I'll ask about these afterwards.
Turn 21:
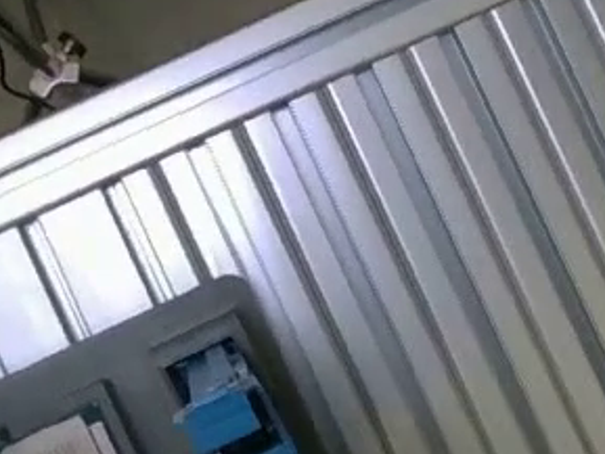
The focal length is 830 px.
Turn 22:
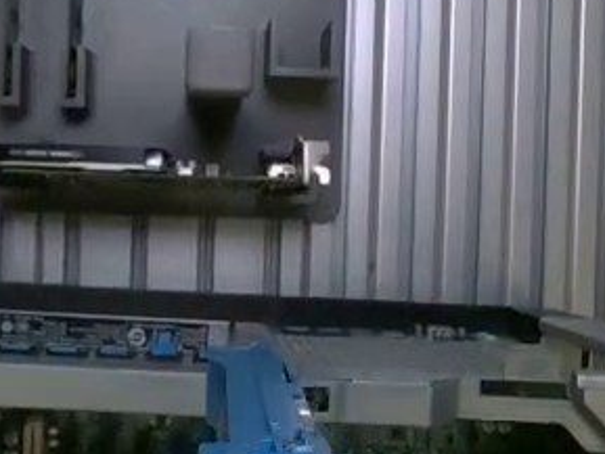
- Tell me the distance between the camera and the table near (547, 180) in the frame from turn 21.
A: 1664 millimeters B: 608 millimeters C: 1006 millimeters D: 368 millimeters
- D
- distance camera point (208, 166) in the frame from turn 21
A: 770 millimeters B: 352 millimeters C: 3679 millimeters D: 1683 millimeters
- B
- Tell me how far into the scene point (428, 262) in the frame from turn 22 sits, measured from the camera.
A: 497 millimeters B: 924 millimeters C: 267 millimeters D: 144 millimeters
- A
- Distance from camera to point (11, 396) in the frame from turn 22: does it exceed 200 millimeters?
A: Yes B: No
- A
